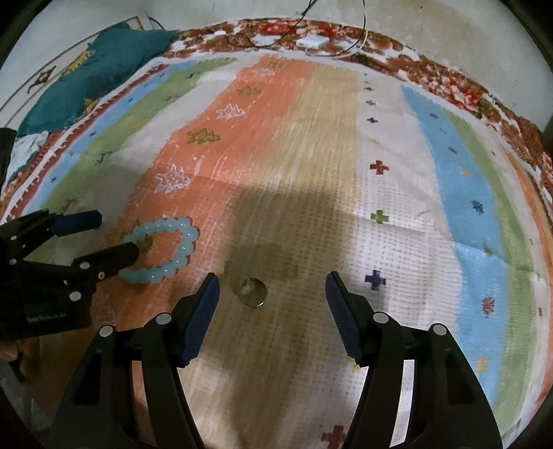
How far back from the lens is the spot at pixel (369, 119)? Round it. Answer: 0.25 meters
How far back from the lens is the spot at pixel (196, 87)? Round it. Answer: 0.30 meters
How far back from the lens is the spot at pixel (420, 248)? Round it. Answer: 0.15 meters
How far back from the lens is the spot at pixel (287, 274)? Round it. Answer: 0.14 meters
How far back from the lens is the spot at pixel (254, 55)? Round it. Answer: 0.39 meters
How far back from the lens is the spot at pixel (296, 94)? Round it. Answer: 0.28 meters
